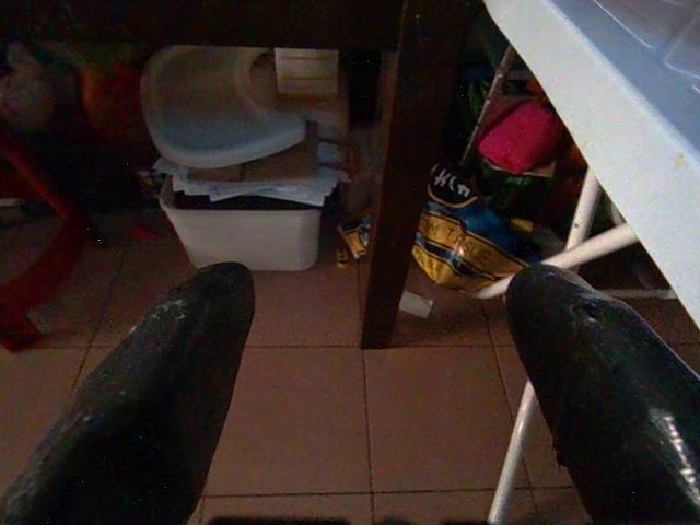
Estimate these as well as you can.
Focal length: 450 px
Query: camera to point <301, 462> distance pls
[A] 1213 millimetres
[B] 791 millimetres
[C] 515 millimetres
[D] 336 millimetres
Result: B
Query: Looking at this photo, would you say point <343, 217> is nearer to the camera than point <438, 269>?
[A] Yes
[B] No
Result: B
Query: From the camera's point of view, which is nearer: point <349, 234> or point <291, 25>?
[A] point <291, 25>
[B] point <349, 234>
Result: A
